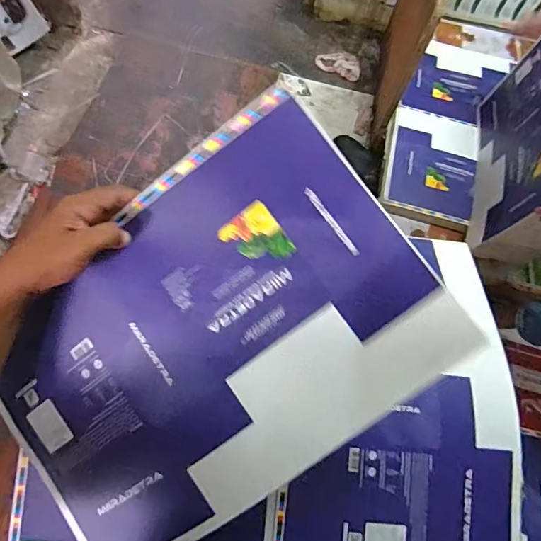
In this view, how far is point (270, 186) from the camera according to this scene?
37.9cm

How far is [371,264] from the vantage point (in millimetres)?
382

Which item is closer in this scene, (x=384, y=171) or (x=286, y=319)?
(x=286, y=319)

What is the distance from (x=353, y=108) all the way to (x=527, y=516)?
1021 millimetres

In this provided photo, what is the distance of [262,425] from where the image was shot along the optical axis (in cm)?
39.3

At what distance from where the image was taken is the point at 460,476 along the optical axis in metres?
0.528

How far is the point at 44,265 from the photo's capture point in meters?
0.341

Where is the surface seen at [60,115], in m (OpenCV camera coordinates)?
(-0.595, -0.439, 1.084)

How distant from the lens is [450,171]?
99.3 cm

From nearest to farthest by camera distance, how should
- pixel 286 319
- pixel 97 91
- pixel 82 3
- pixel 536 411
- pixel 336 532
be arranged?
pixel 286 319
pixel 336 532
pixel 536 411
pixel 97 91
pixel 82 3

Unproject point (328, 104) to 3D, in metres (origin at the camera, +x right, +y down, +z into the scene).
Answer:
(0.169, -0.496, 1.204)

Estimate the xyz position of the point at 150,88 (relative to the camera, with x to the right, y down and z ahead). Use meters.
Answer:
(-0.355, -0.538, 1.145)

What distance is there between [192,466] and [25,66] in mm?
1290

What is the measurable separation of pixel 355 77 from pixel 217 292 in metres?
1.096

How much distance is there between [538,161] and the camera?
0.782 meters

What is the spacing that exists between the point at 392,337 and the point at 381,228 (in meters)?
0.097

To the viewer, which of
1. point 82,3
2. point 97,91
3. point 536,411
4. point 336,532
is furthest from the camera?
point 82,3

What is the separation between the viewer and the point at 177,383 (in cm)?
39.3

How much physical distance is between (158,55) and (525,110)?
3.237ft

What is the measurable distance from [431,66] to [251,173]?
1017 millimetres

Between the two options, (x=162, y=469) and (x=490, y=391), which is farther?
(x=490, y=391)

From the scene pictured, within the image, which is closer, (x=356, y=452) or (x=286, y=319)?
(x=286, y=319)

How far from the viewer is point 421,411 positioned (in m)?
0.523
